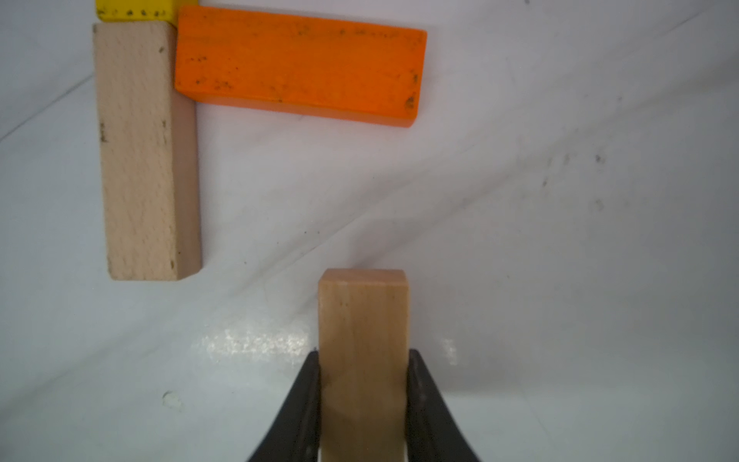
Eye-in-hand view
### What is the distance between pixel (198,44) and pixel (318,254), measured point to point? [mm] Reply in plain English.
The segment joining pixel (198,44) and pixel (318,254) has a length of 85 millimetres.

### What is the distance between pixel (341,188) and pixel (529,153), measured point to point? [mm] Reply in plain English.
The segment joining pixel (341,188) and pixel (529,153) has a length of 77 millimetres.

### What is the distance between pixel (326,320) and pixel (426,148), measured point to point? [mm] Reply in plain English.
The segment joining pixel (326,320) and pixel (426,148) has a length of 72 millimetres.

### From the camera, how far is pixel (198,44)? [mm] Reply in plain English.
In this image, the depth of pixel (198,44) is roughly 93 millimetres.

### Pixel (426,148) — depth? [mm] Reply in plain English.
In camera coordinates, pixel (426,148) has a depth of 105 millimetres.

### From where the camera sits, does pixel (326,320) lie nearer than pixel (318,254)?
yes

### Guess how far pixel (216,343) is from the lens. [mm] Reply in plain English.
Pixel (216,343) lies at roughly 113 millimetres from the camera.

